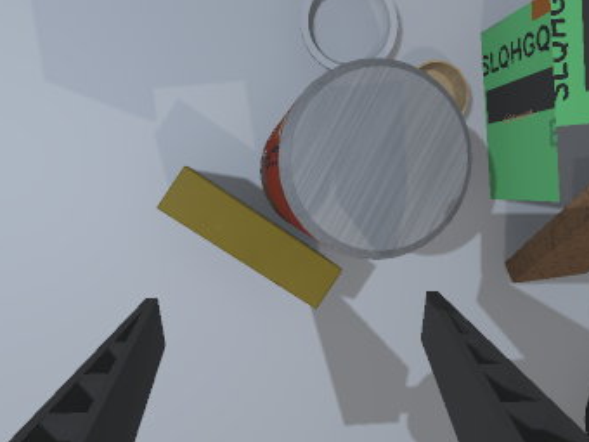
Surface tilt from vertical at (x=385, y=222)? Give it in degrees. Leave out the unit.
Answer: 90
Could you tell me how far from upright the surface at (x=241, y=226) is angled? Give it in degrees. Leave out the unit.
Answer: 90
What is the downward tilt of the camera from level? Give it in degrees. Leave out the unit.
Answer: 81
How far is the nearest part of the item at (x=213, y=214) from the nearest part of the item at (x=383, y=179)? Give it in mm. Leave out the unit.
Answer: 4
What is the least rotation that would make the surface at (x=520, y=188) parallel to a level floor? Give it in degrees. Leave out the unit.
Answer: 90
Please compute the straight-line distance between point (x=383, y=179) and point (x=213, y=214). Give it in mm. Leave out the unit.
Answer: 81
